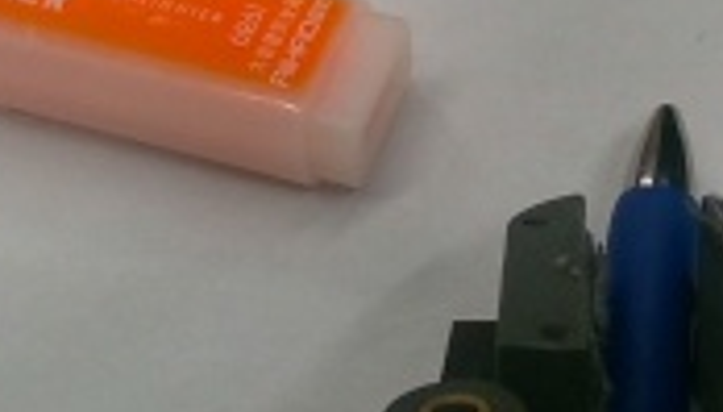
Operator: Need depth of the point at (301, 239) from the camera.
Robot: 12.1 cm
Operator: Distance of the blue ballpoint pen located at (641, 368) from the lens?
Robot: 8.6 cm
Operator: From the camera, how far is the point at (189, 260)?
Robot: 12.1 cm
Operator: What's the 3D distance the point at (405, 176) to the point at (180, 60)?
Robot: 3.1 cm
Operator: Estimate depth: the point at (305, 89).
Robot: 11.6 cm
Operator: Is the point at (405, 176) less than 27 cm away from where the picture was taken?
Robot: yes
